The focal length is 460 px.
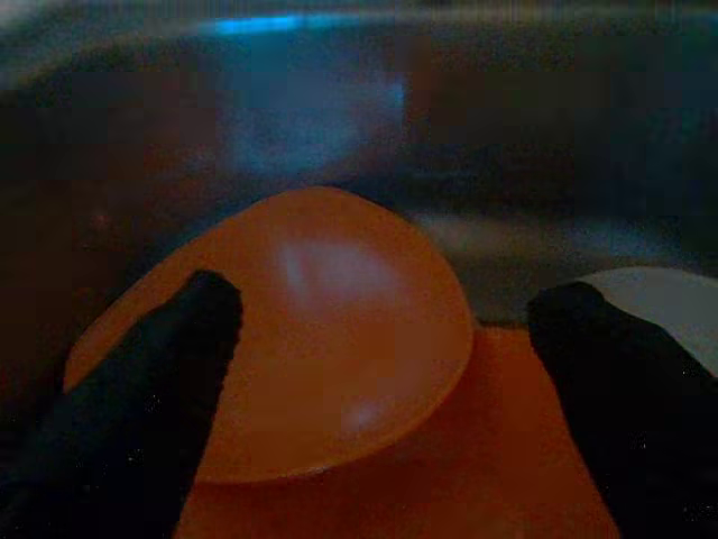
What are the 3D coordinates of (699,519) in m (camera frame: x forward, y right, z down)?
(0.055, 0.042, 0.032)

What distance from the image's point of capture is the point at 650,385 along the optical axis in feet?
0.219

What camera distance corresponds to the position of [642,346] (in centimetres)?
7.0

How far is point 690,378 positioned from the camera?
0.064 meters

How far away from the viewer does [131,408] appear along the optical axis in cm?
5.9

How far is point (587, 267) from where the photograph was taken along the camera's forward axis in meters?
0.324

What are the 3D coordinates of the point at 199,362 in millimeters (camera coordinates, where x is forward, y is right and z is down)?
(77, -28, 18)

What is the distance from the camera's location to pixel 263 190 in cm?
34.1

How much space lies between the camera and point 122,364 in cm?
6.6

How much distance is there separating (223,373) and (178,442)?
0.023m

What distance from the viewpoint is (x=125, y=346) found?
0.235 feet

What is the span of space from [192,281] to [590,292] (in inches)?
3.25

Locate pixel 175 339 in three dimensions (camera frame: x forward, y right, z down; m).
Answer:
(0.072, -0.030, 0.013)

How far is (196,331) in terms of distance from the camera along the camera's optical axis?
0.255 ft
